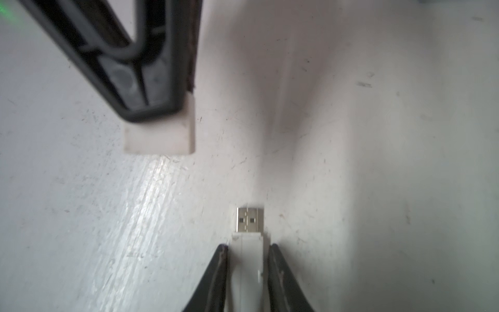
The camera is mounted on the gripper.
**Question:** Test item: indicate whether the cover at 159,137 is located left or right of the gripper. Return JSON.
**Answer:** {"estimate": "left"}

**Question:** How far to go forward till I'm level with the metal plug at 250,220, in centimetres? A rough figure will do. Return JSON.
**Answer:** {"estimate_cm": 1}

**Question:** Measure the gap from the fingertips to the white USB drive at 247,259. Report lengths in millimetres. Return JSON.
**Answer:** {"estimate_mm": 5}

